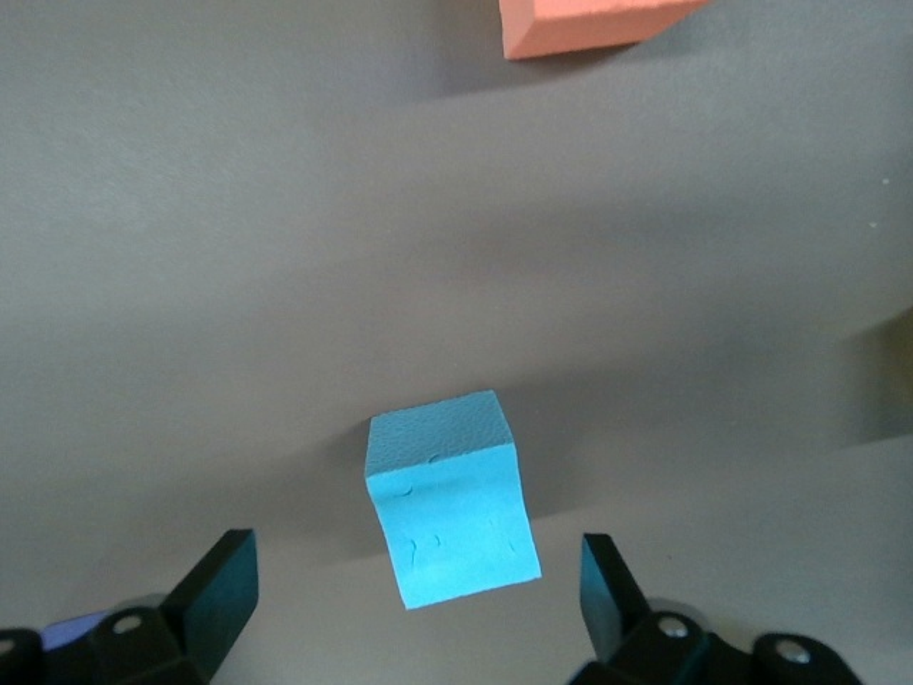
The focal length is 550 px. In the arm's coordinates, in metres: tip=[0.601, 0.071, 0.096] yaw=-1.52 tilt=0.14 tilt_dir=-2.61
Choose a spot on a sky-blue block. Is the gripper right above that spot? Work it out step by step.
Sky-blue block: at (442, 471)
Where the gripper would land: (421, 474)
Error right in the image: about 0.008 m
Error up in the image: about 0.001 m
Image right, in the arm's axes = (cos(yaw), sin(yaw)) = (cos(-1.52), sin(-1.52)) = (0.051, -0.999)
Image up, in the arm's axes = (-sin(yaw), cos(yaw)) = (0.999, 0.051)
Move = error right * image right + error up * image up = 0.008 * (0.051, -0.999) + 0.001 * (0.999, 0.051) = (0.001, -0.008) m
Target = tip + move = (0.601, 0.071) + (0.001, -0.008) = (0.602, 0.063) m
Distance to move = sqrt(0.001^2 + (-0.008)^2) = 0.008 m
Lined up (within 0.02 m)? 0.008 < 0.02, so yes
